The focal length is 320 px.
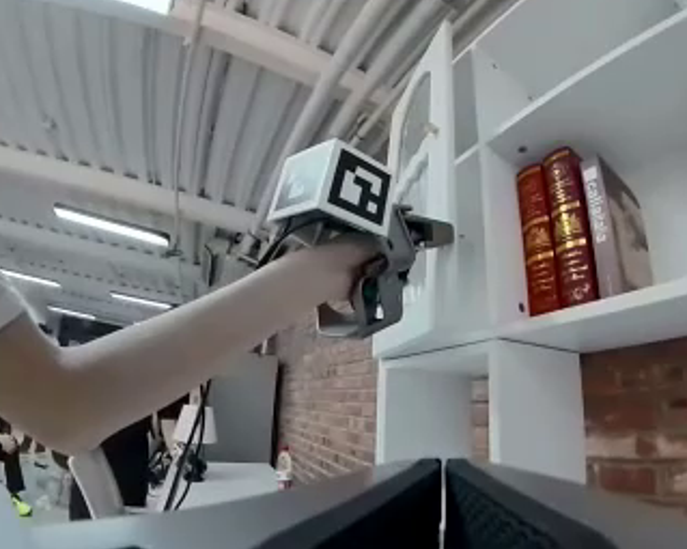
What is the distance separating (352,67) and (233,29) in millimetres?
641

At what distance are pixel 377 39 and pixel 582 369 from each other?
1.539 m

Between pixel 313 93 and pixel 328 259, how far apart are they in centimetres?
152.0

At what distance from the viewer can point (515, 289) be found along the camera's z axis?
39.4 cm

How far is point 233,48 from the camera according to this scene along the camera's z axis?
1.500 metres

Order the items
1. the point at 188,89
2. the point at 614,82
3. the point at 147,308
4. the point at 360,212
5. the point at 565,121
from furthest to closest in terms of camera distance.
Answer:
the point at 147,308, the point at 188,89, the point at 565,121, the point at 614,82, the point at 360,212

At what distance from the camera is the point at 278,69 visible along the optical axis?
1.595 m

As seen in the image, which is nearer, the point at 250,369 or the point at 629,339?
the point at 629,339

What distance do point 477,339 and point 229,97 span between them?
90.66 inches

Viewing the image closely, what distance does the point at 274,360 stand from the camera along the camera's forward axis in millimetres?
2575

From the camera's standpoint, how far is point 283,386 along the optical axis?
251.4 cm

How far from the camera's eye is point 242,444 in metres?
2.256

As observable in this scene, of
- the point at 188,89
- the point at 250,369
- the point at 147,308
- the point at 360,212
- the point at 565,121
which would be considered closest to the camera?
the point at 360,212

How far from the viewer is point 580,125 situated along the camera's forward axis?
38.0cm

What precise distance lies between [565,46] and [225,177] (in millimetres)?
2839

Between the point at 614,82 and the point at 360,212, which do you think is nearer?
the point at 360,212

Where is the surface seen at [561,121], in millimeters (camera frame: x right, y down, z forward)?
(304, -238, 388)

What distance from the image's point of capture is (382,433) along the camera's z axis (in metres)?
0.540

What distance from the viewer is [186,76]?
5.808 ft

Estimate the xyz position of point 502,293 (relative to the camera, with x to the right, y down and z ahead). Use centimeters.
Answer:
(20.2, 2.3, 38.0)

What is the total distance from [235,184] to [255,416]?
196.1cm

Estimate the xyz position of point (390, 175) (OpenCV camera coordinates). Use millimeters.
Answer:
(38, -86, 277)

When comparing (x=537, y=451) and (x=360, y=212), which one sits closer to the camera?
(x=360, y=212)
